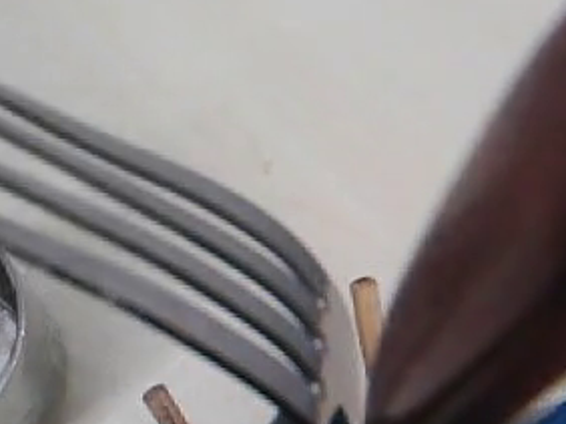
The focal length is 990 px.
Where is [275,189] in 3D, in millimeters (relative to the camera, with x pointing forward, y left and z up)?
(378, 3, 8)

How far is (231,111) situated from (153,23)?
1.91 inches

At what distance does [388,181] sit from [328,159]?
2.5cm

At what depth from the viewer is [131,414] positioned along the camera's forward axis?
35.0 centimetres

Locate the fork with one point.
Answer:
(113, 224)

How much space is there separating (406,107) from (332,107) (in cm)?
3.0

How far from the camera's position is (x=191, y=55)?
39.4cm

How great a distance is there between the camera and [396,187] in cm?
38.1

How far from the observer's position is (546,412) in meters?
0.278

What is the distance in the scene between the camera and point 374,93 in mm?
393

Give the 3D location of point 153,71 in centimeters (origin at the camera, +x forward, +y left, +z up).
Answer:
(39.1, 5.0, 5.5)

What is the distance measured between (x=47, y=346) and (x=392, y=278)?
126 mm

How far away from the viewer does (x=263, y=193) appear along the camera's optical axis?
1.238 ft

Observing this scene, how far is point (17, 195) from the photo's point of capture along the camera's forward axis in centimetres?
36.9

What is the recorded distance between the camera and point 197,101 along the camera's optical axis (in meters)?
0.388
